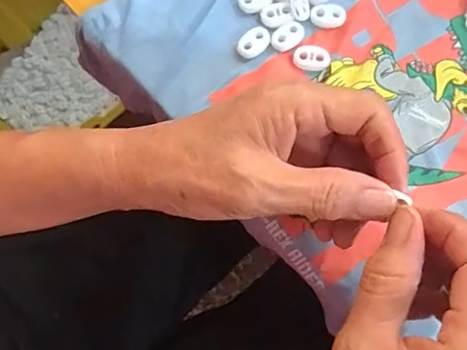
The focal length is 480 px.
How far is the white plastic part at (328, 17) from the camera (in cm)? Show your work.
Edge pixels: (309, 16), (346, 16)
Real size ≈ 2.3 cm
Size in the image = 346 - 309 = 37 px
Distance from the camera = focal length * real size / size in the image = 480 * 2.3 / 37 = 29.8 cm
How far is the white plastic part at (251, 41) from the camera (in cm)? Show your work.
Edge pixels: (239, 55), (268, 30)
Real size ≈ 2.4 cm
Size in the image = sqrt((268 - 239)^2 + (55 - 30)^2) = 38 px
Distance from the camera = focal length * real size / size in the image = 480 * 2.4 / 38 = 30.3 cm
